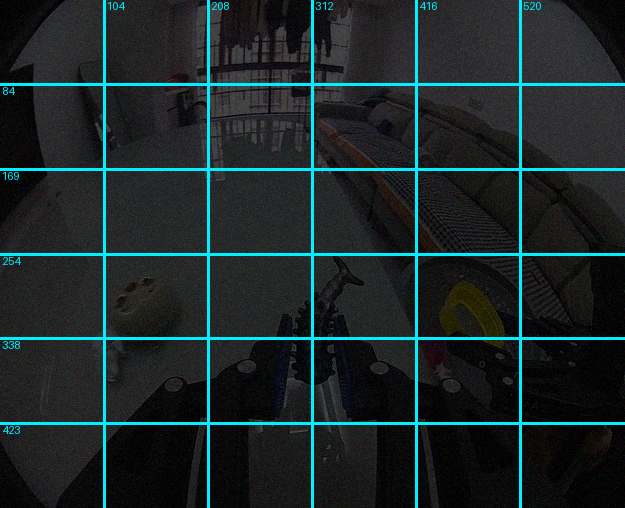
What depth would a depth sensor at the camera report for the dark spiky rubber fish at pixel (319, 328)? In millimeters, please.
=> In camera coordinates, the dark spiky rubber fish at pixel (319, 328) has a depth of 112 millimeters.
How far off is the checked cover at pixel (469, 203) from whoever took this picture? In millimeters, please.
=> Relative to the camera, the checked cover at pixel (469, 203) sits at a depth of 1099 millimeters.
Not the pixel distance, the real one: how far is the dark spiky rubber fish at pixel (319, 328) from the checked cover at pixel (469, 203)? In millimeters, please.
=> The checked cover at pixel (469, 203) lies at a distance from the dark spiky rubber fish at pixel (319, 328) of about 1356 millimeters.
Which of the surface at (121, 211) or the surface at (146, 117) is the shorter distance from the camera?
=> In the comparison between the surface at (121, 211) and the surface at (146, 117), the closer to the camera is the surface at (121, 211).
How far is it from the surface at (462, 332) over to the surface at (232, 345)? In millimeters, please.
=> As the crow flies, the surface at (462, 332) to the surface at (232, 345) is 187 millimeters.
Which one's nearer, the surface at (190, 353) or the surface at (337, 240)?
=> Between the surface at (337, 240) and the surface at (190, 353), the nearer to the camera turns out to be the surface at (190, 353).
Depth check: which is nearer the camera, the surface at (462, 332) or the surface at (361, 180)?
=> When the surface at (462, 332) and the surface at (361, 180) are compared by distance to the camera, the closer is the surface at (462, 332).
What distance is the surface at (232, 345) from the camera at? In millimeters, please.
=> The picture puts the surface at (232, 345) at a depth of 191 millimeters.
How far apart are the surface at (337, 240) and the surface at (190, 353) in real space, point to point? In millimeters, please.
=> The straight-line distance between the surface at (337, 240) and the surface at (190, 353) is 215 millimeters.
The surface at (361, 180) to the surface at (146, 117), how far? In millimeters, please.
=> The Euclidean distance from the surface at (361, 180) to the surface at (146, 117) measures 1985 millimeters.
